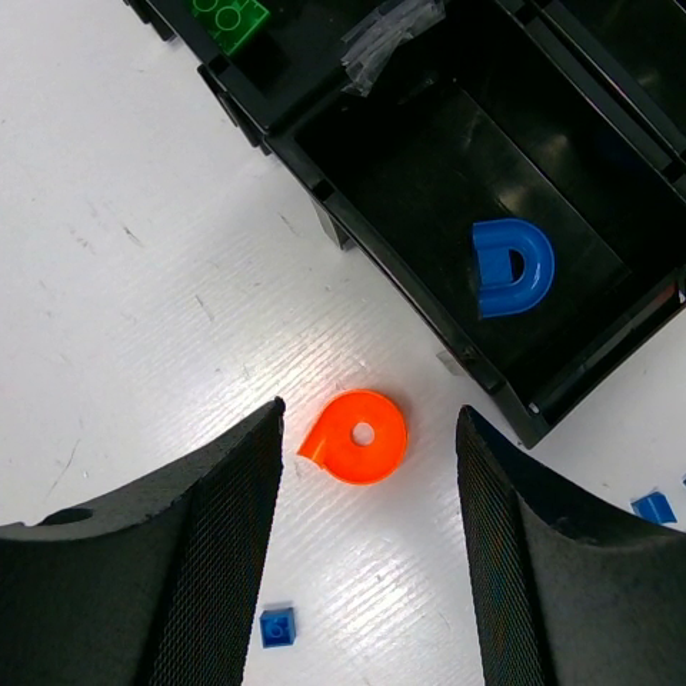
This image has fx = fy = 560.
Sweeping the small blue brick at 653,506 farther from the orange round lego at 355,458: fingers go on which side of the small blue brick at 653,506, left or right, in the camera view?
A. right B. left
B.
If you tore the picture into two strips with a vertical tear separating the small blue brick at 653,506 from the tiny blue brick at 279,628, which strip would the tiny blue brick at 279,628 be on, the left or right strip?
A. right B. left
B.
